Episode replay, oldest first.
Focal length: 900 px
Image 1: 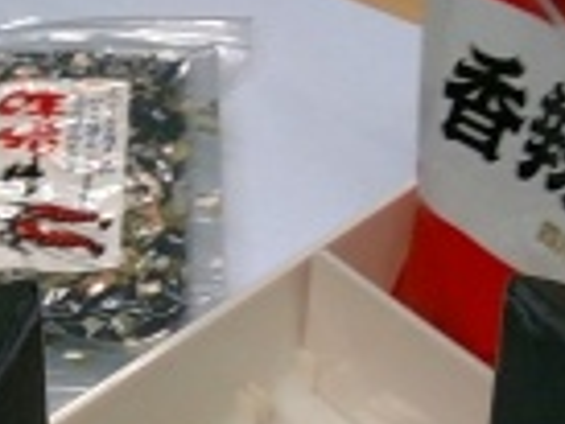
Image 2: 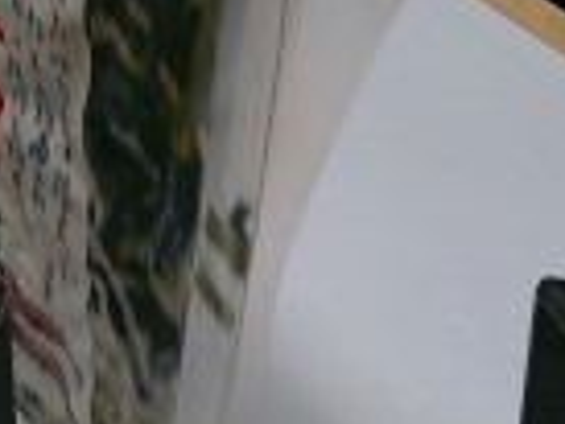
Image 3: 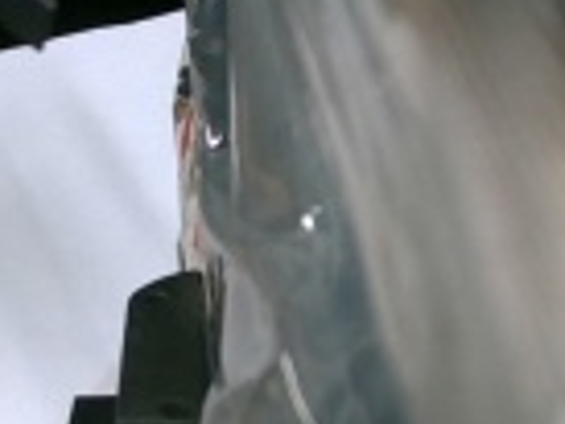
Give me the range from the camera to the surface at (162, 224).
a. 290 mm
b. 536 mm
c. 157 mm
b. 536 mm
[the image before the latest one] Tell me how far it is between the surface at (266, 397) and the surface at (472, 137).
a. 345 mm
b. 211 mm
b. 211 mm
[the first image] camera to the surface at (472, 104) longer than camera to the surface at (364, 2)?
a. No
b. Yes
a. No
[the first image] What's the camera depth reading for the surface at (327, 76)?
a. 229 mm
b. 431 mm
b. 431 mm
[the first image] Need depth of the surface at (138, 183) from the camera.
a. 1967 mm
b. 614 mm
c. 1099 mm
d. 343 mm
d. 343 mm
